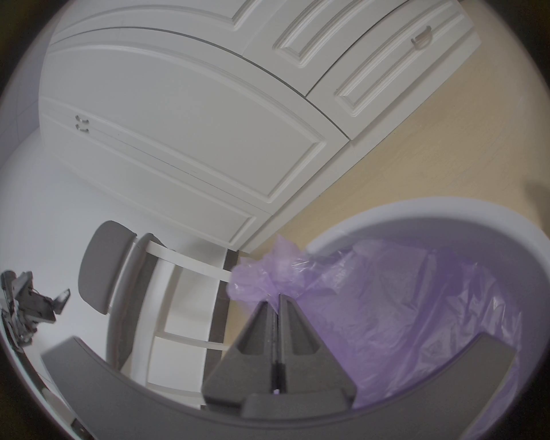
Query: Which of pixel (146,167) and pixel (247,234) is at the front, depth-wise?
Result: pixel (146,167)
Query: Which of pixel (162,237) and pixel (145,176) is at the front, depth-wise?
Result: pixel (145,176)
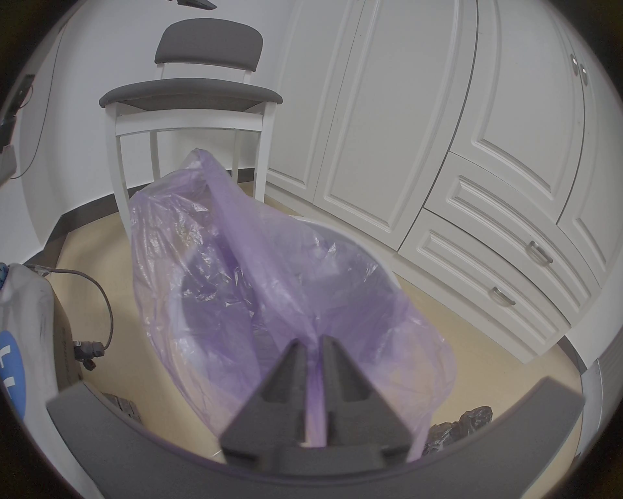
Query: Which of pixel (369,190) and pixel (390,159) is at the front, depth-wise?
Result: pixel (390,159)
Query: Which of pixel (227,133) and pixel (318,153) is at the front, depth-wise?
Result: pixel (318,153)
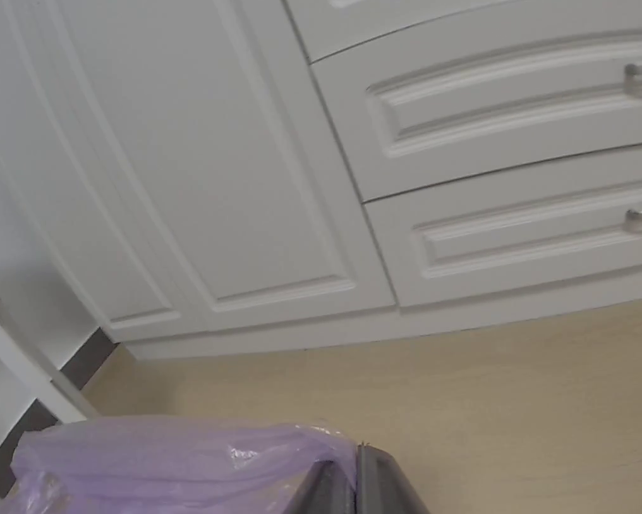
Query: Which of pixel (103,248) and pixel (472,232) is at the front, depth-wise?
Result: pixel (472,232)
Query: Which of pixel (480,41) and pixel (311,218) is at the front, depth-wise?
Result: pixel (480,41)
